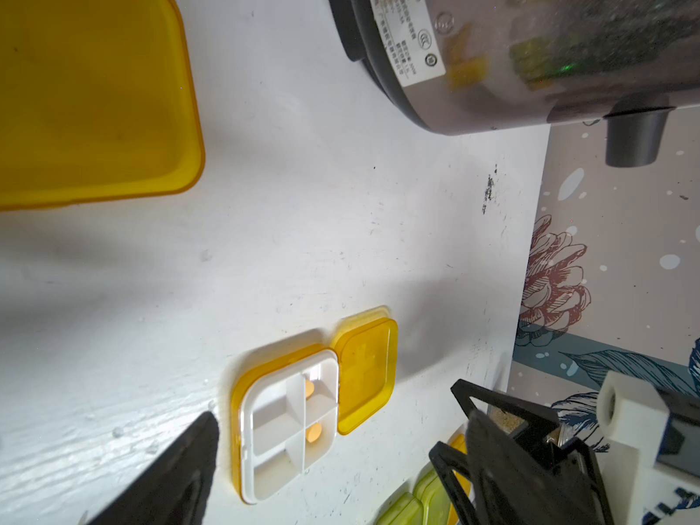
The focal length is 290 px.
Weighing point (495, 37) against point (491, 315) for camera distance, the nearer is point (495, 37).
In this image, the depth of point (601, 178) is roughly 583 mm.
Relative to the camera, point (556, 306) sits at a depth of 616 mm.
